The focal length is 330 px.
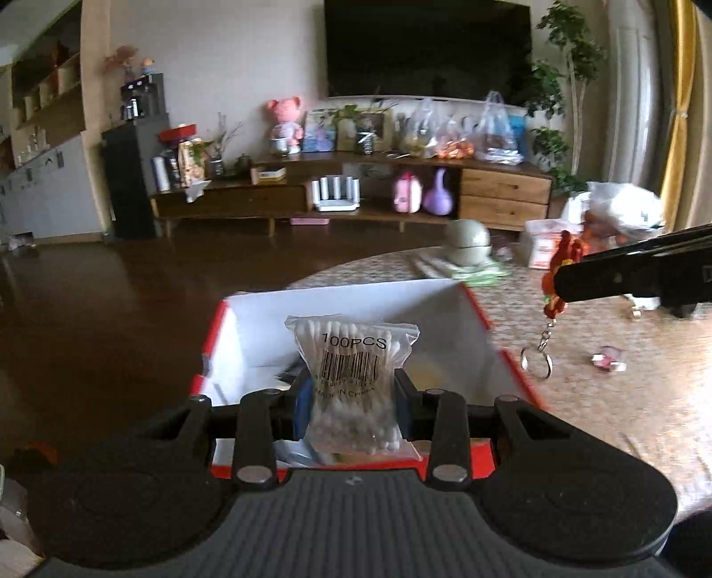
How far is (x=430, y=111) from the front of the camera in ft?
4.963

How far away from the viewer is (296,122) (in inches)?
72.19

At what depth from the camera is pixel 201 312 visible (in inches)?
56.17

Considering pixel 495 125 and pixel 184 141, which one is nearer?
pixel 495 125

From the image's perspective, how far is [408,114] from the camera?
168.4cm

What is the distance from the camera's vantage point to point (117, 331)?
4.339ft

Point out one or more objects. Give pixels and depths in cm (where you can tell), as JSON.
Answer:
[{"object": "small pink wrapper", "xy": [608, 358], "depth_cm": 36.9}, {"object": "red keychain", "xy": [549, 283]}, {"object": "open red box", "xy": [480, 316], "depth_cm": 31.7}]

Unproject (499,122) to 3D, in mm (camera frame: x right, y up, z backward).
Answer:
(798, 949, -1518)

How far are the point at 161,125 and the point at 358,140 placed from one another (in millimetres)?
1452

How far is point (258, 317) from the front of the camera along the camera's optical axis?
0.373 m

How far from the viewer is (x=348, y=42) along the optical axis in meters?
1.472

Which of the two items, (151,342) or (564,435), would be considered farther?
(151,342)

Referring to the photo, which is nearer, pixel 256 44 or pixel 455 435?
pixel 455 435

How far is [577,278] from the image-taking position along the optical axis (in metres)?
0.180

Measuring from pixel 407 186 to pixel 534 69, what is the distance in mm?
1031

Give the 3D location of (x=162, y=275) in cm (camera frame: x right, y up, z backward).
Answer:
(-110.9, 12.2, -171.9)

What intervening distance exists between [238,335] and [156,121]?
2.287 m

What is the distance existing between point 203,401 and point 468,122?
2018mm
